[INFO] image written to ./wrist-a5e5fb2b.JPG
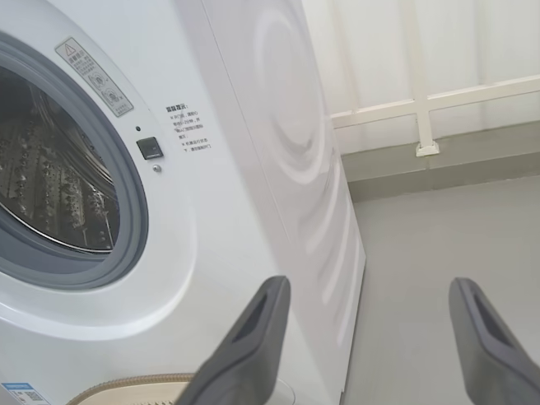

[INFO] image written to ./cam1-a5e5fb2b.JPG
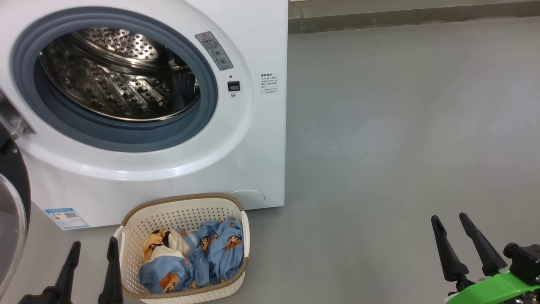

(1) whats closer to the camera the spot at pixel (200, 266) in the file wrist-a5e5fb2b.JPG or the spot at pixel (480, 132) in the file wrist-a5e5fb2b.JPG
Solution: the spot at pixel (200, 266) in the file wrist-a5e5fb2b.JPG
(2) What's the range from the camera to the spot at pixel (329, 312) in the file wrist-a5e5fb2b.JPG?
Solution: 62.7 cm
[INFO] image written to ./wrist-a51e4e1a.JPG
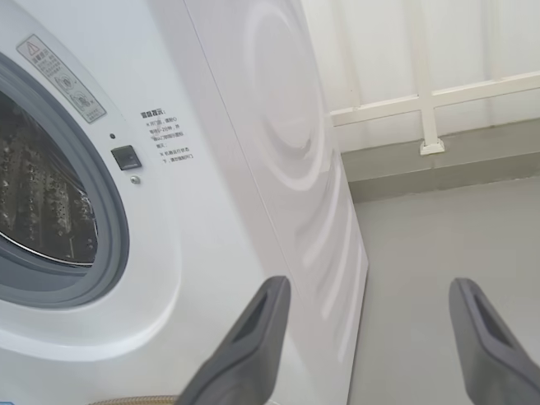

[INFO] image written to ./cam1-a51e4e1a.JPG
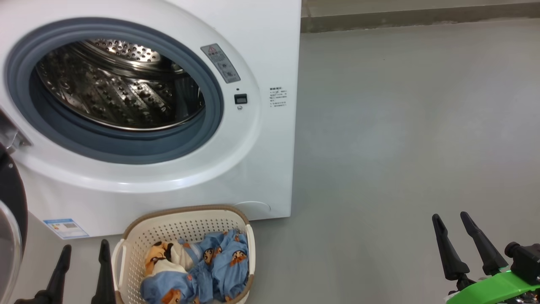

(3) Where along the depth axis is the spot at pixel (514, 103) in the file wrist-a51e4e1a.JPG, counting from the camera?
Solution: 119.5 cm
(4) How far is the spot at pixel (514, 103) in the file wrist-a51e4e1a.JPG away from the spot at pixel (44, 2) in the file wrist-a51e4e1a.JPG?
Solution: 126.0 cm
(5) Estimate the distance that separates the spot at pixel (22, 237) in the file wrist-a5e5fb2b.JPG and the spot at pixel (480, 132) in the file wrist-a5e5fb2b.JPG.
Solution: 125.7 cm
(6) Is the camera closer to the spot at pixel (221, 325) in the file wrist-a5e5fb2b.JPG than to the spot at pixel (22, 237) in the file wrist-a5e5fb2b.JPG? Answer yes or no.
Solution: yes
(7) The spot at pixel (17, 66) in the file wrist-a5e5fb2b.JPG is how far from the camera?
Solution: 47.4 cm
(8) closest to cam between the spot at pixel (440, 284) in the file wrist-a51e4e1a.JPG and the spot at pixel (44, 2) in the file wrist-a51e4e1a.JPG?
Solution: the spot at pixel (44, 2) in the file wrist-a51e4e1a.JPG
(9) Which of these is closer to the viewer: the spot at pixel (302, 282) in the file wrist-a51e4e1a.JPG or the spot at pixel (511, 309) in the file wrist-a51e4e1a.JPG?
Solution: the spot at pixel (302, 282) in the file wrist-a51e4e1a.JPG
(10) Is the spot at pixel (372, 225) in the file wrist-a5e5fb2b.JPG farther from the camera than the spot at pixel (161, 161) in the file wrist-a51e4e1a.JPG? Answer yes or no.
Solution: yes
